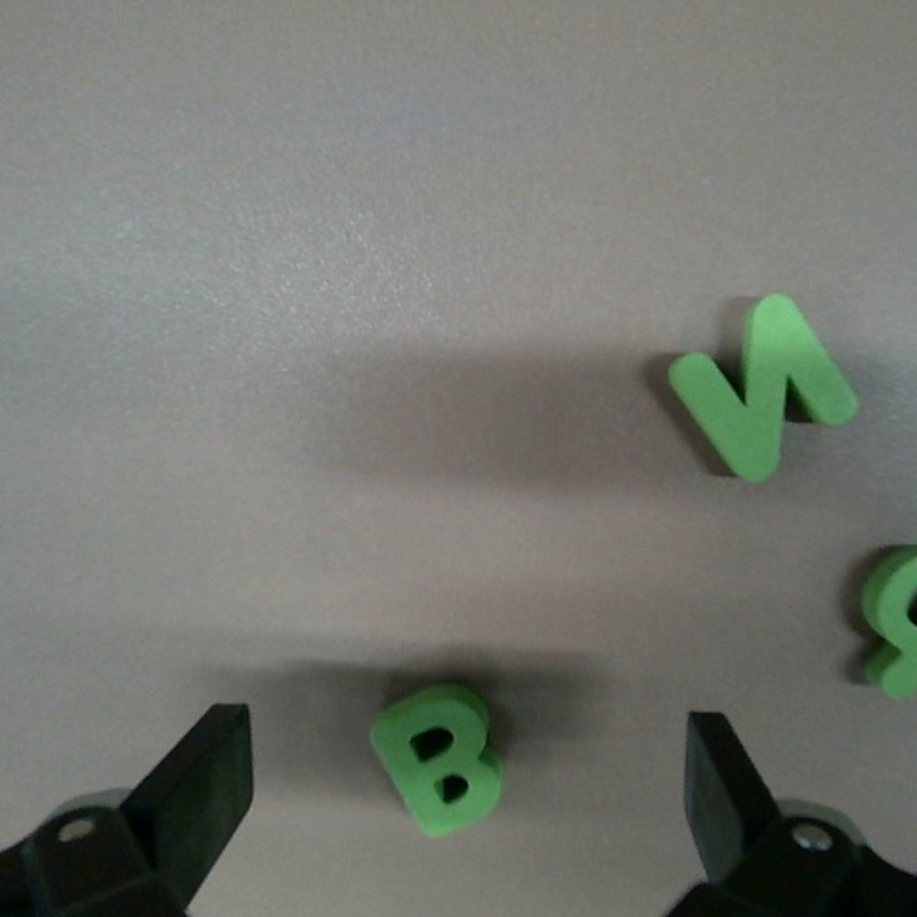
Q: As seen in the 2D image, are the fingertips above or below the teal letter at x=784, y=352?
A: below
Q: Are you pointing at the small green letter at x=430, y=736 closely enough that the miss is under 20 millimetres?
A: yes
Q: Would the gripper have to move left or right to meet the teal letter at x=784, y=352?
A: right
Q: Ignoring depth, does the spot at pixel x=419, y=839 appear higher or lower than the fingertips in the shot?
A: lower
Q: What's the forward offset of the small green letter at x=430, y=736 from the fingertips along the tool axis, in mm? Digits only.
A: 8
